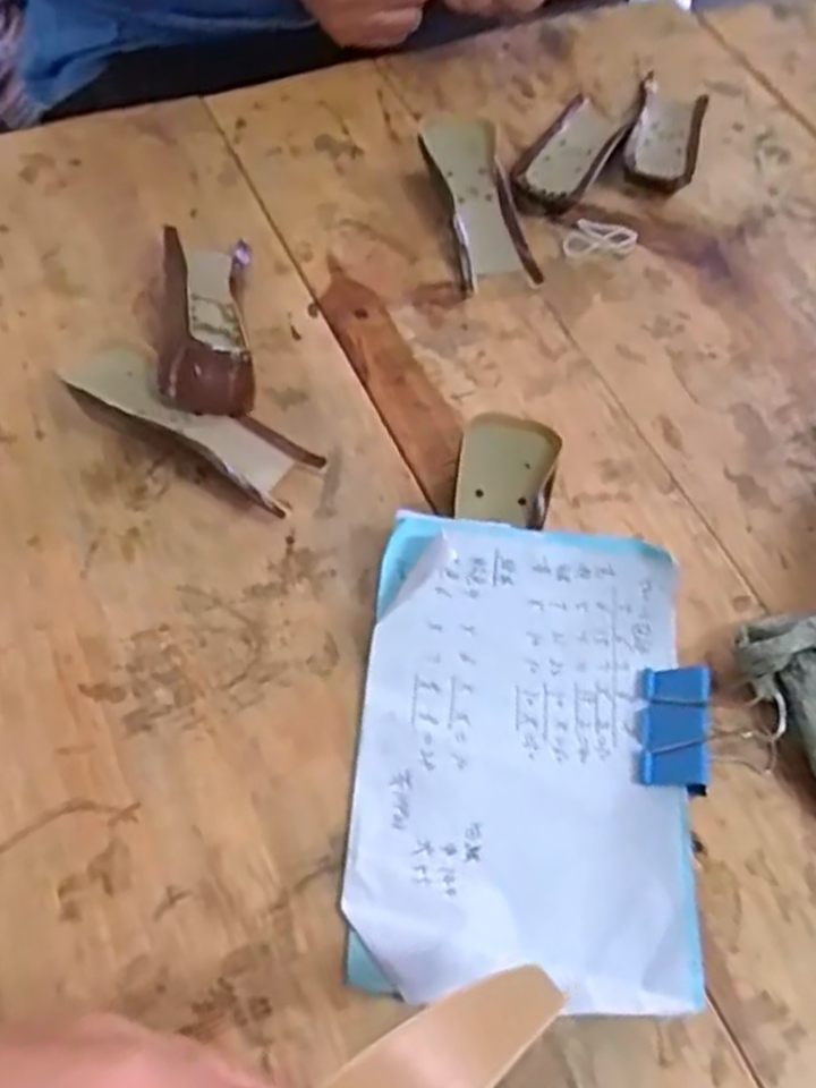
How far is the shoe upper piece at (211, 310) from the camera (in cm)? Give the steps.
Edge pixels: (241, 242), (233, 419)
Actual size ~ 9.1 cm
Size in the image = sqrt((241 - 233)**2 + (419 - 242)**2) = 177 px
Focal length ~ 860 px
Distance from the camera = focal length * actual size / size in the image = 860 * 9.1 / 177 = 44.2 cm
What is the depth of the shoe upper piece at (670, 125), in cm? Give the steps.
Edge pixels: (653, 74), (627, 174)
Actual size ~ 6.8 cm
Size in the image = sqrt((653 - 627)**2 + (174 - 74)**2) = 103 px
Distance from the camera = focal length * actual size / size in the image = 860 * 6.8 / 103 = 56.8 cm
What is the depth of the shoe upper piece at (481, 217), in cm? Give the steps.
Edge pixels: (453, 118), (499, 274)
Actual size ~ 9.6 cm
Size in the image = sqrt((499 - 453)**2 + (274 - 118)**2) = 163 px
Distance from the camera = focal length * actual size / size in the image = 860 * 9.6 / 163 = 50.7 cm
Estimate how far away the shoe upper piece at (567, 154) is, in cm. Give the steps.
Edge pixels: (635, 103), (550, 213)
Actual size ~ 8.8 cm
Size in the image = sqrt((635 - 550)**2 + (213 - 103)**2) = 139 px
Distance from the camera = focal length * actual size / size in the image = 860 * 8.8 / 139 = 54.4 cm
